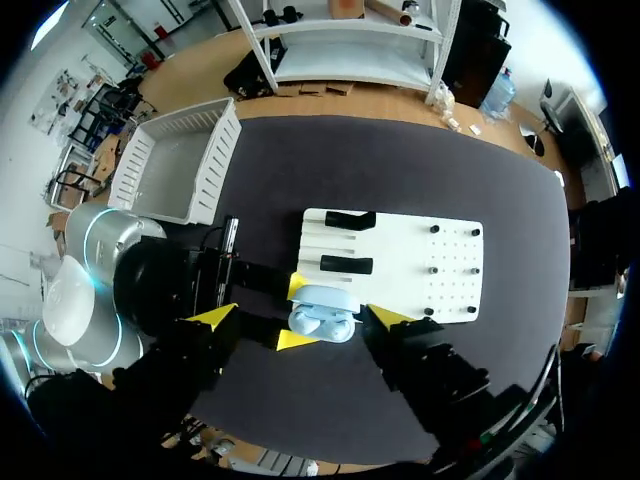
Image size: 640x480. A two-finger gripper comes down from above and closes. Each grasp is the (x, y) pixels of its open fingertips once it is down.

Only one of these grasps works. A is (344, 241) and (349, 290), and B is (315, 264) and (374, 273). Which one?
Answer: B

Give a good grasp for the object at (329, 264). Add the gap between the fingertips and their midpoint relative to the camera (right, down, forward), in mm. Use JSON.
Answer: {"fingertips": [[321, 251], [372, 277]], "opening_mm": 80, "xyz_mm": [53, 42, 283]}

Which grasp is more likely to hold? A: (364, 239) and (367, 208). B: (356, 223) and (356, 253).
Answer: A

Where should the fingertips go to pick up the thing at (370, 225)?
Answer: [[349, 237], [350, 208]]

